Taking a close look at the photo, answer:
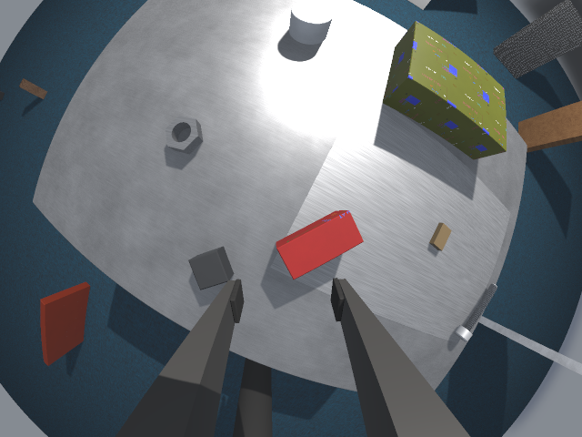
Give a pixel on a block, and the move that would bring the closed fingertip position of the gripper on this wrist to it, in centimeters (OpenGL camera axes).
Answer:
(211, 268), offset (-7.8, -1.3, -10.5)

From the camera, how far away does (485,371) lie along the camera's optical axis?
1.084m

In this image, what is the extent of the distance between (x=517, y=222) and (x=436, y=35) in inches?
65.83

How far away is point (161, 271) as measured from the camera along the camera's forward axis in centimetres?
24.6

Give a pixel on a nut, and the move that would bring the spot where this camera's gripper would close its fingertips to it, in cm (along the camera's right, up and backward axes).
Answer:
(178, 128), offset (-13.0, 14.2, -12.2)

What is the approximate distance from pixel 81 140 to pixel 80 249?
0.535 feet

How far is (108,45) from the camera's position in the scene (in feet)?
0.744

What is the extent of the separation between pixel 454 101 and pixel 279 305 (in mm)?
320

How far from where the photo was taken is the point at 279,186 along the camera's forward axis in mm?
255

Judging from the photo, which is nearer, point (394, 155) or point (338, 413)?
point (394, 155)

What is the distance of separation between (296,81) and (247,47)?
0.087 metres

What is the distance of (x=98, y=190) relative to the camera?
0.775ft

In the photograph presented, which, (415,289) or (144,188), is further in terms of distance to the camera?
(415,289)

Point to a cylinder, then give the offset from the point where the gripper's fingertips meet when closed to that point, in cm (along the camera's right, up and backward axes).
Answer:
(310,22), offset (2.6, 27.6, -9.7)

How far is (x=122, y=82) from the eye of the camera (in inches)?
9.20

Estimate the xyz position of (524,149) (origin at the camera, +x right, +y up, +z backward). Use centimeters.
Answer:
(49.3, 14.5, -29.1)

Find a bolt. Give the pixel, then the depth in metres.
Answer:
(476,312), 0.265 metres

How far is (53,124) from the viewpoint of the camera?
2.664ft

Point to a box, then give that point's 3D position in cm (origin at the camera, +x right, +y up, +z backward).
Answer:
(318, 242), at (2.5, -2.2, -20.9)

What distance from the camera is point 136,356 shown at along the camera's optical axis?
892 millimetres

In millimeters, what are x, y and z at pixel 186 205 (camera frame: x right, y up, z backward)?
(-120, 15, -247)
